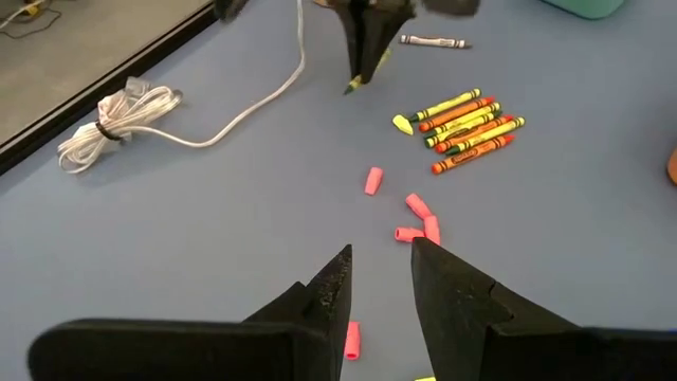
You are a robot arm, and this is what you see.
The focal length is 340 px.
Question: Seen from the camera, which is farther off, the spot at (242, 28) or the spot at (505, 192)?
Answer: spot at (242, 28)

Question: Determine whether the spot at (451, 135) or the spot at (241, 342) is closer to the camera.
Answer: spot at (241, 342)

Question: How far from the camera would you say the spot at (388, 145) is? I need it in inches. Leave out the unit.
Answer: 13.7

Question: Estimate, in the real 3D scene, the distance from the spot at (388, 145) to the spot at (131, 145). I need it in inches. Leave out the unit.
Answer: 11.0

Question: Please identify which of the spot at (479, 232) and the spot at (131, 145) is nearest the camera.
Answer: spot at (479, 232)

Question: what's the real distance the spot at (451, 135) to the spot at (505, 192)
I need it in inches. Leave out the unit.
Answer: 3.0

